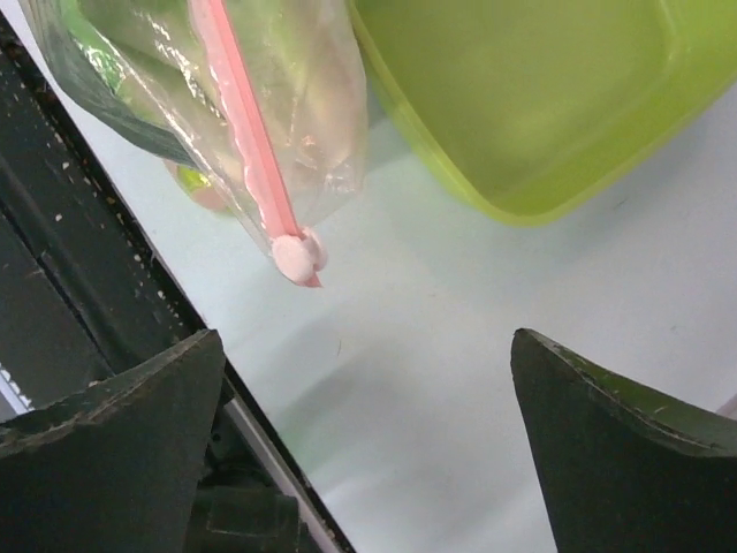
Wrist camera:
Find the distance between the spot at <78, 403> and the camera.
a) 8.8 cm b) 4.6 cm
a
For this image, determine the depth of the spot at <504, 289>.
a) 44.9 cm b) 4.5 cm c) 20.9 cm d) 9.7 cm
a
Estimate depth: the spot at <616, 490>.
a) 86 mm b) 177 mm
a
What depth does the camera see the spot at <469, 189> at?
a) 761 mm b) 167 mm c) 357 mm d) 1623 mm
c
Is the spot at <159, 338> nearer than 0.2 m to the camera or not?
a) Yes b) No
b
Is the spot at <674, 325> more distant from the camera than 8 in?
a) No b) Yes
b
